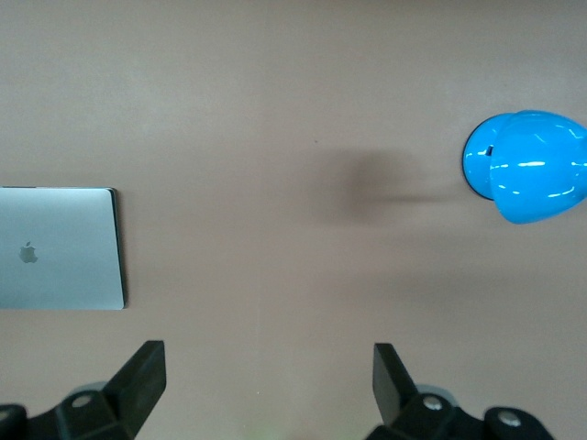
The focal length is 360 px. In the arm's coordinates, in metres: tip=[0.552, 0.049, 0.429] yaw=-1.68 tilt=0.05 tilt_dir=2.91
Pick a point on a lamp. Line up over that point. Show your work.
Lamp: pixel (527, 166)
Spot straight below the gripper: (288, 213)
Error right in the picture ~ 0.238 m
Error up in the picture ~ 0.080 m
Picture right, in the arm's axes = (cos(yaw), sin(yaw)) = (cos(-1.68), sin(-1.68)) = (-0.109, -0.994)
Picture up, in the arm's axes = (-sin(yaw), cos(yaw)) = (0.994, -0.109)
Move = error right * picture right + error up * picture up = 0.238 * (-0.109, -0.994) + 0.080 * (0.994, -0.109) = (0.054, -0.245) m
Target = tip + move = (0.552, 0.049) + (0.054, -0.245) = (0.606, -0.196) m
Length of the move = sqrt(0.054**2 + (-0.245)**2) = 0.251 m
Lined up already (within 0.02 m)? 0.251 >= 0.02, so no
